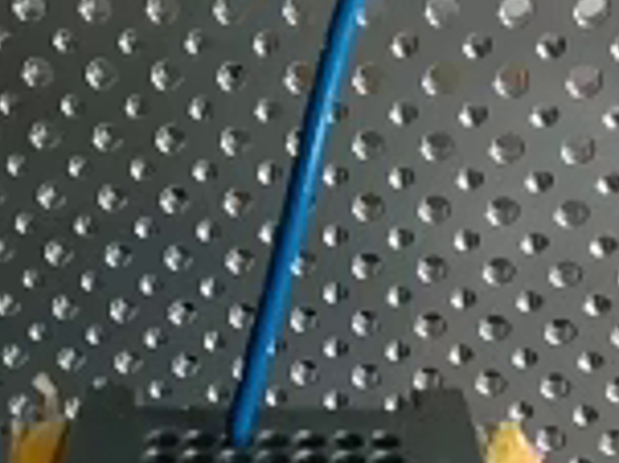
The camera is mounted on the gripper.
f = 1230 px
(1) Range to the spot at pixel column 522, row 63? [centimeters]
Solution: 35.3 centimeters
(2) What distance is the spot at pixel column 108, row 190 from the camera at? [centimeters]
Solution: 38.4 centimeters
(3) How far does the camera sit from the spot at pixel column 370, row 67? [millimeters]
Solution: 359 millimeters
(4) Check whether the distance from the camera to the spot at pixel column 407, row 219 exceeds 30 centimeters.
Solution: yes
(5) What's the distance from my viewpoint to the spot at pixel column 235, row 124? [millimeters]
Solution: 370 millimeters
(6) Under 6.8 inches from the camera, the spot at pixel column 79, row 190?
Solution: no
